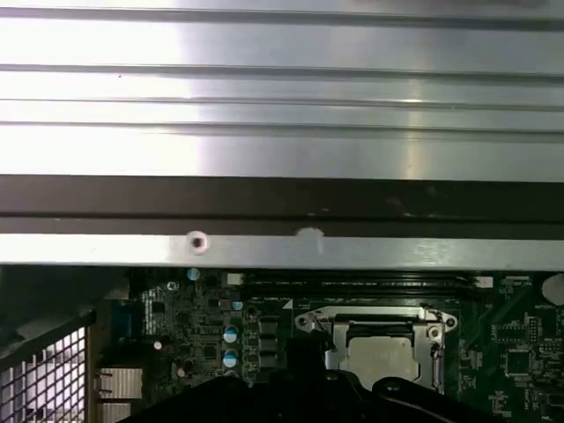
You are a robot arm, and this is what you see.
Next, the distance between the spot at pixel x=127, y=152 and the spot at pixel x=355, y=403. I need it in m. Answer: Just about 0.210 metres.
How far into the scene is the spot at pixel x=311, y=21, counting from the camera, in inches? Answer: About 9.4 inches from the camera.
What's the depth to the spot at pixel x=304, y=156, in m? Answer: Roughly 0.242 metres from the viewpoint.
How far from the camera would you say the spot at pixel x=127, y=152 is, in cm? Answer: About 23.6 centimetres from the camera.
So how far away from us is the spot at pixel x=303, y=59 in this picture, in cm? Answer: Around 23.9 centimetres.
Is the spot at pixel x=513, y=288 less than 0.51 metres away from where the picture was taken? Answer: Yes.
